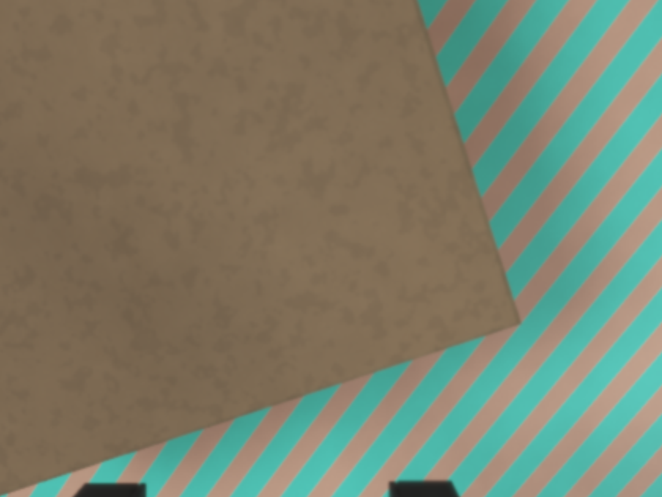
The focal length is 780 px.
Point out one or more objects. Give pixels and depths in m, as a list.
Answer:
- box (98, 150): 0.125 m

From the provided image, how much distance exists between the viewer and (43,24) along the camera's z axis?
121mm

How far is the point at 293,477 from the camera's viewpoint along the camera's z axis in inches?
8.01

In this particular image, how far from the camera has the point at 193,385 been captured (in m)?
0.135

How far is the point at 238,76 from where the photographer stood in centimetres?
12.2

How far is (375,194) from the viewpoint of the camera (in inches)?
4.96

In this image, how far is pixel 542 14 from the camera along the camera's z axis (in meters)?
0.175
